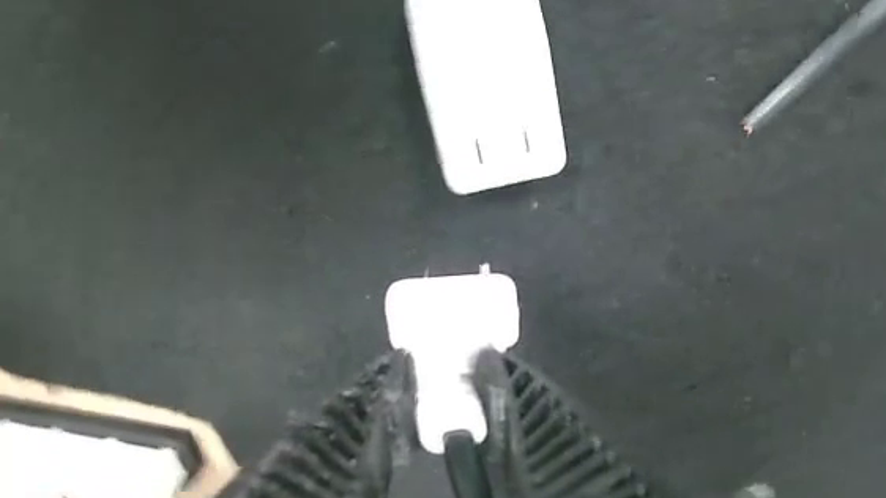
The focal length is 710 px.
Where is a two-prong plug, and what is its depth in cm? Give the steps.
Position in the image: (453, 319)
Opposite edges: (449, 276), (460, 429)
Size in the image = √((460 − 449)² + (429 − 276)²) = 153 px
Physical size ≈ 3.0 cm
Depth = focal length × physical size ÷ size in the image = 710 × 3.0 ÷ 153 = 13.9 cm
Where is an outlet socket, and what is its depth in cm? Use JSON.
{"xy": [486, 89], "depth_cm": 16.8}
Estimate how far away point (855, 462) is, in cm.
24.2
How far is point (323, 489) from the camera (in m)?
0.096
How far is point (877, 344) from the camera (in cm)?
22.6
